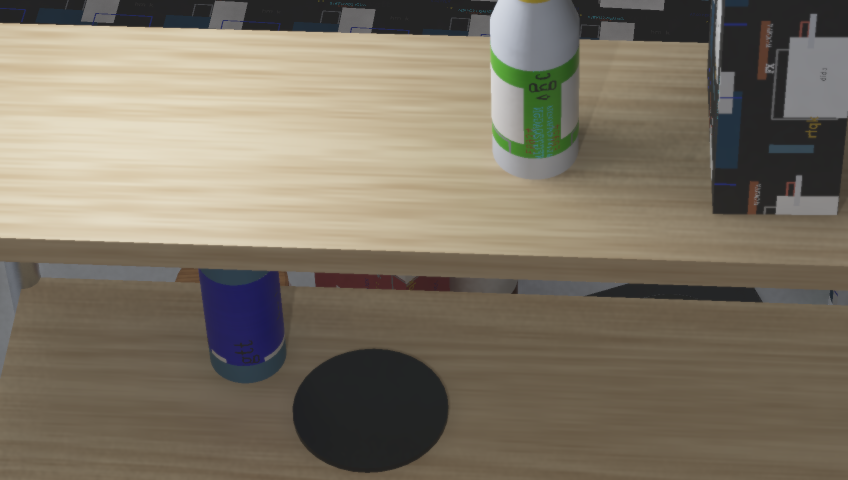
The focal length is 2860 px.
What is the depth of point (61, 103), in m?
1.50
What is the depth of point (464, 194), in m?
1.44
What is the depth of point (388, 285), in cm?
178.4
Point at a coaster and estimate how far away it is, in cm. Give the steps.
Pixel: (370, 410)
Endpoints: (293, 411), (448, 411)
Size in the image = 448 - 293 = 155 px
Real size ~ 8.7 cm
Depth = focal length * real size / size in the image = 2860 * 8.7 / 155 = 160.5 cm
